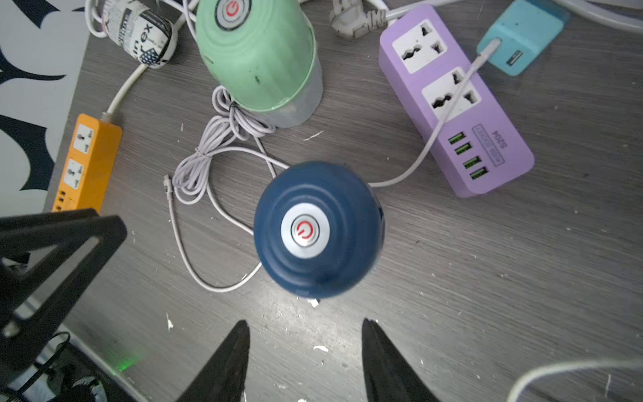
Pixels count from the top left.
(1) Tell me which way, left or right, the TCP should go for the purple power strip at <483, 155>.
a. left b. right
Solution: b
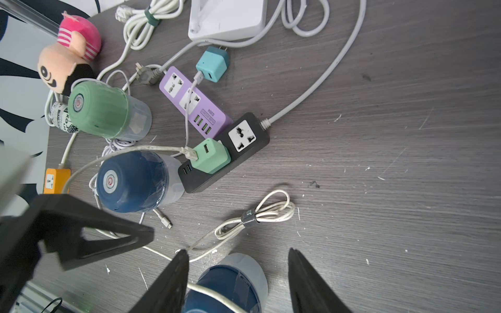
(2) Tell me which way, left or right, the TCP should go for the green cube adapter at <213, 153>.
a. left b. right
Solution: a
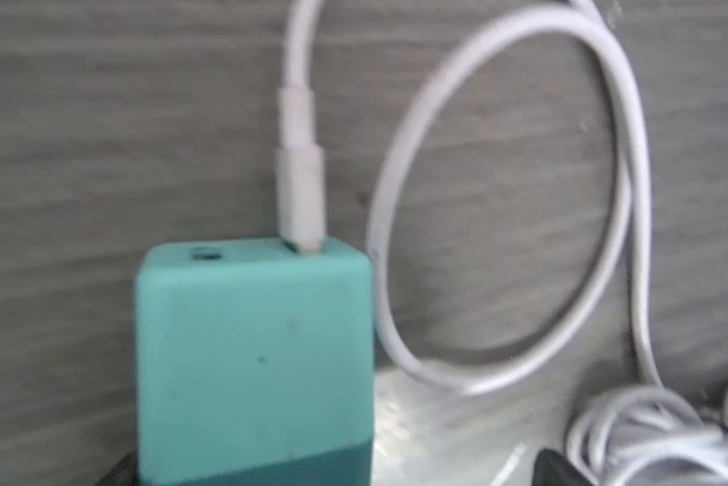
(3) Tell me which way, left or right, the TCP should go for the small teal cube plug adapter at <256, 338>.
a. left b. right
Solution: a
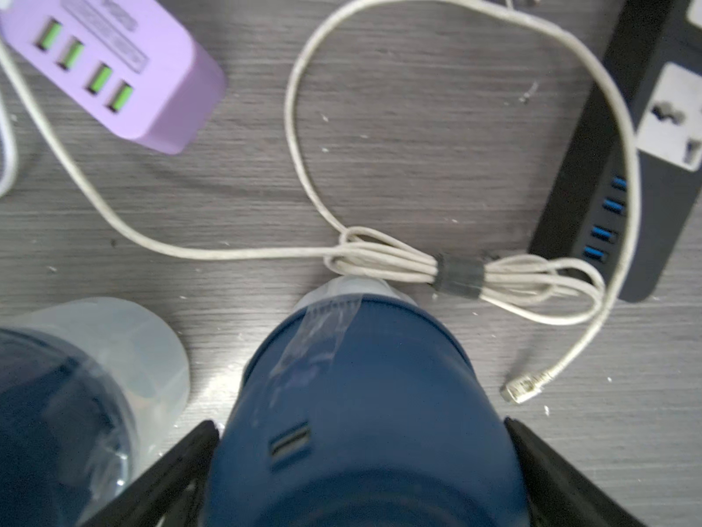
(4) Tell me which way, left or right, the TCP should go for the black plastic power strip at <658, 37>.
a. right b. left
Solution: a
